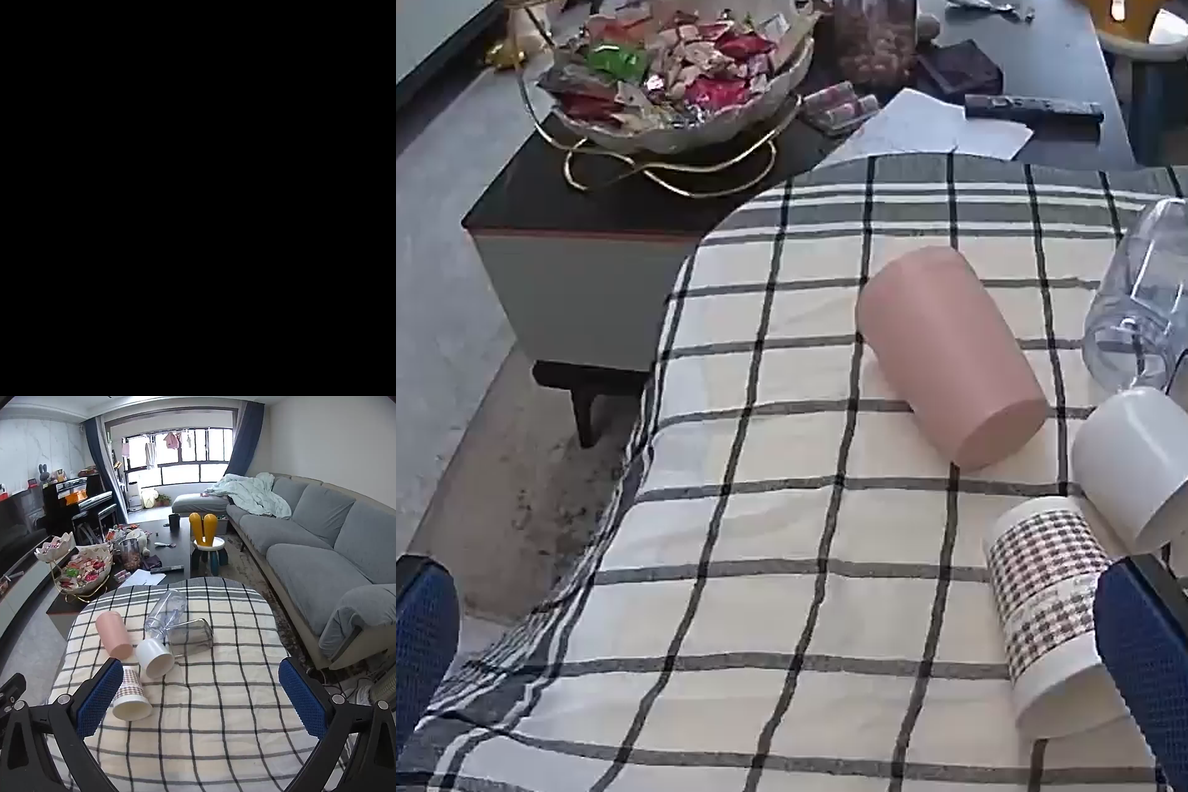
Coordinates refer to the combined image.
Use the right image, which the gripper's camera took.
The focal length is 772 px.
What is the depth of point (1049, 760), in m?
0.29
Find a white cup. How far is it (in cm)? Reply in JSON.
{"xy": [1152, 467], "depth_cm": 32.4}
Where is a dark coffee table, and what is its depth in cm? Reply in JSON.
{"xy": [1049, 32], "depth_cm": 97.6}
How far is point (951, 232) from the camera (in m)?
0.54
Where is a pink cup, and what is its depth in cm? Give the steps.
Position in the image: (951, 359)
Opposite edges: (894, 259), (1005, 459)
Span in pixels = sqrt((1005 - 894)**2 + (459 - 259)**2) = 229 px
Actual span ~ 12.3 cm
Distance from the camera = focal length * actual span / span in pixels = 772 * 12.3 / 229 = 41.5 cm
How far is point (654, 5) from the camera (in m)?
0.84
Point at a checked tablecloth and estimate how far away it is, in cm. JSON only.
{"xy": [786, 747], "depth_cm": 31.0}
